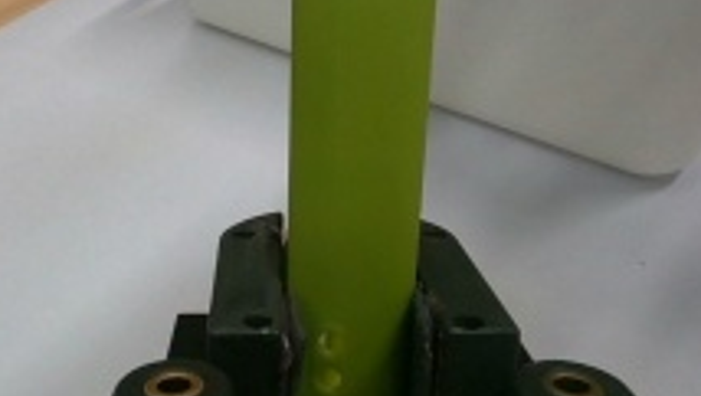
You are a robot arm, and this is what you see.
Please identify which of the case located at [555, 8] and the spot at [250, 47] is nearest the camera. the case located at [555, 8]
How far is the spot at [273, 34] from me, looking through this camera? approx. 36.1 cm
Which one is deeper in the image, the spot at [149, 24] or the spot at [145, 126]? the spot at [149, 24]
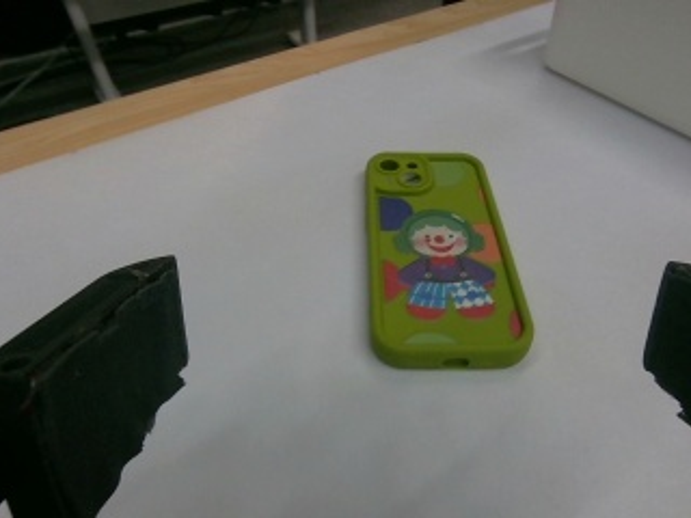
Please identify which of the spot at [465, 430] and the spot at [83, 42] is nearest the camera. the spot at [465, 430]
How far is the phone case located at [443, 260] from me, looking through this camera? approx. 24.1 cm
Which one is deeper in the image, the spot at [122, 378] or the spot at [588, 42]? the spot at [588, 42]
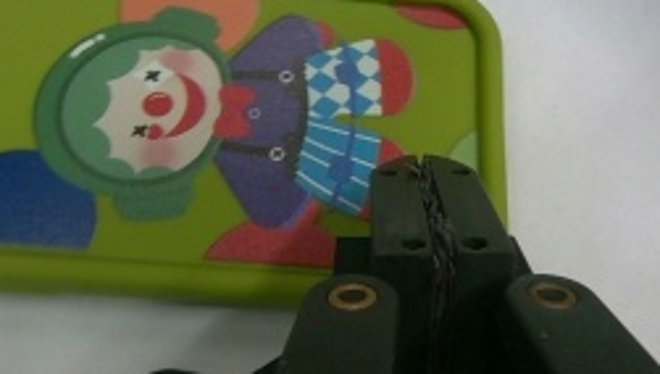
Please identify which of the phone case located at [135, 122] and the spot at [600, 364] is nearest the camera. the spot at [600, 364]
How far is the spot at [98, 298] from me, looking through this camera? approx. 11.8 cm
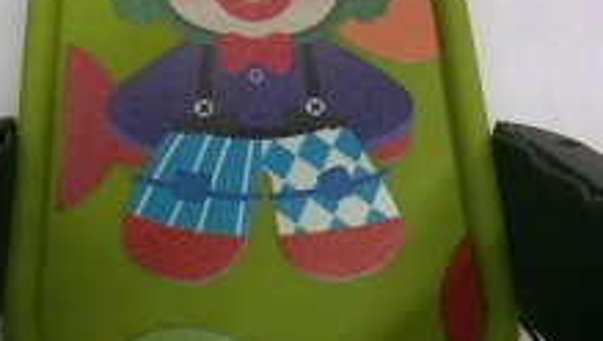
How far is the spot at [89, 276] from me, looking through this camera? approx. 7.8 cm
